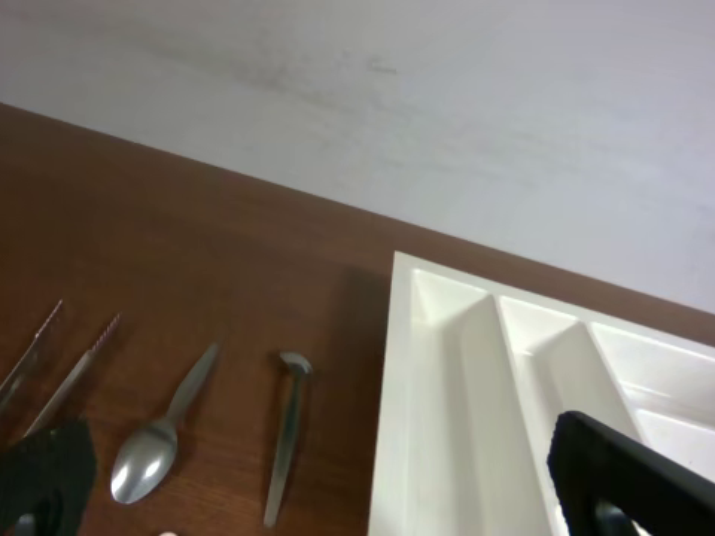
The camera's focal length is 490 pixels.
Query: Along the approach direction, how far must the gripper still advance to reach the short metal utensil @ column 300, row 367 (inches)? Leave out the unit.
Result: 8.4
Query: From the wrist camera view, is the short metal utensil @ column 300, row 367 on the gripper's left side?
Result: Yes
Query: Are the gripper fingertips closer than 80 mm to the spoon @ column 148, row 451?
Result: No
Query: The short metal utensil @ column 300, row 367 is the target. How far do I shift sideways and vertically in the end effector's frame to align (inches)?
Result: left by 0.8, then down by 5.8
